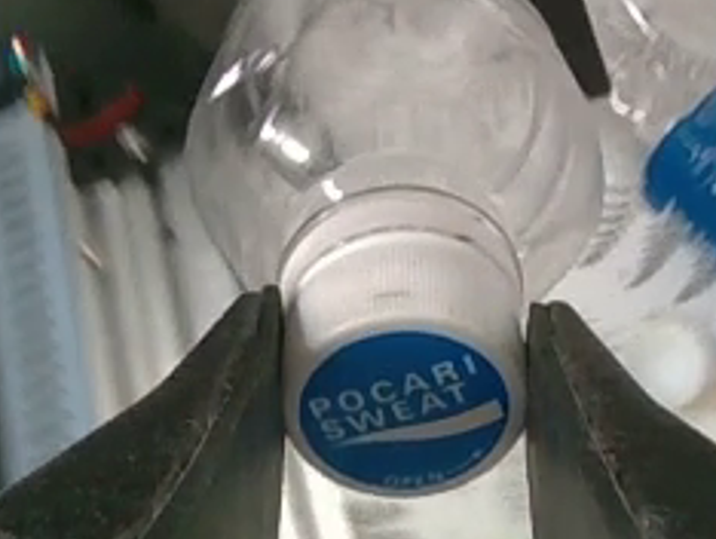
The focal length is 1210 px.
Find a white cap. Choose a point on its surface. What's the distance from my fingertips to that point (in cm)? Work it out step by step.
Where the fingertips would meet: pixel (411, 322), depth ≈ 14.9 cm
White cap: pixel (402, 280), depth ≈ 14.0 cm
Forward = object depth − fingertip depth = 14.0 − 14.9 = -0.9 cm
Right of the fingertips ≈ -0.1 cm
Down from the fingertips ≈ -0.6 cm
Straight-line distance = √(forward² + right² + down²) = √((-0.9)² + (-0.1)² + (-0.6)²) = 1.1 cm
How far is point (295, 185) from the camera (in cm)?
17.2
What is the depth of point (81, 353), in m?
0.500
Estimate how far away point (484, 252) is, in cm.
14.7
